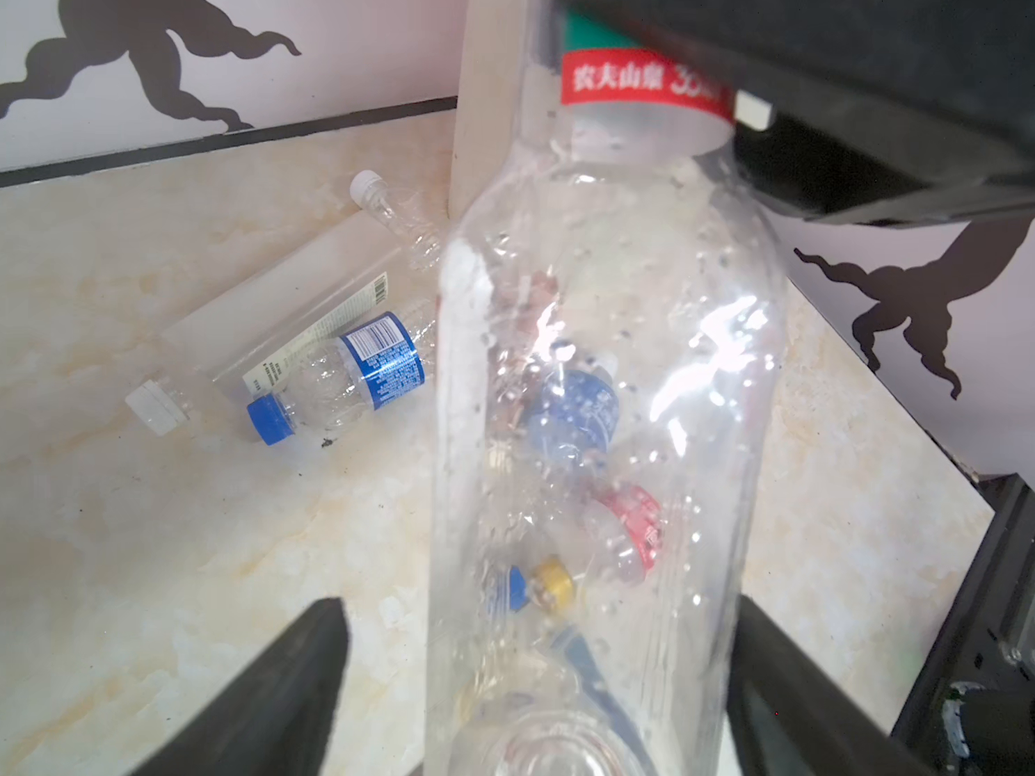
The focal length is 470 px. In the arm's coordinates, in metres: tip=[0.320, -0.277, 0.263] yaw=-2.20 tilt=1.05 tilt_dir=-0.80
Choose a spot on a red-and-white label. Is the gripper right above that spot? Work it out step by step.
Red-and-white label: pixel (636, 75)
Where the gripper would land: (412, 661)
Gap right in the picture ≈ -0.002 m
Gap up in the picture ≈ 0.064 m
Picture right, in the arm's axes = (cos(yaw), sin(yaw)) = (cos(-2.20), sin(-2.20)) = (-0.589, -0.808)
Picture up, in the arm's axes = (-sin(yaw), cos(yaw)) = (0.808, -0.589)
Move = gap right × picture right + gap up × picture up = -0.002 × (-0.589, -0.808) + 0.064 × (0.808, -0.589) = (0.053, -0.036) m
Goal = tip + move = (0.320, -0.277) + (0.053, -0.036) = (0.373, -0.313) m
Distance to move = √(0.053² + (-0.036)²) = 0.064 m
Lined up (within 0.02 m)? 0.064 ≥ 0.02, so no
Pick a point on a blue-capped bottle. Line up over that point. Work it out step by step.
Blue-capped bottle: pixel (358, 370)
Where the gripper would land: (412, 661)
Gap right in the picture ≈ -0.059 m
Gap up in the picture ≈ 0.159 m
Picture right, in the arm's axes = (cos(yaw), sin(yaw)) = (cos(-2.20), sin(-2.20)) = (-0.589, -0.808)
Picture up, in the arm's axes = (-sin(yaw), cos(yaw)) = (0.808, -0.589)
Move = gap right × picture right + gap up × picture up = -0.059 × (-0.589, -0.808) + 0.159 × (0.808, -0.589) = (0.163, -0.046) m
Goal = tip + move = (0.320, -0.277) + (0.163, -0.046) = (0.483, -0.323) m
Distance to move = √(0.163² + (-0.046)²) = 0.169 m
Lined up before moving (within 0.02 m)? 0.169 ≥ 0.02, so no
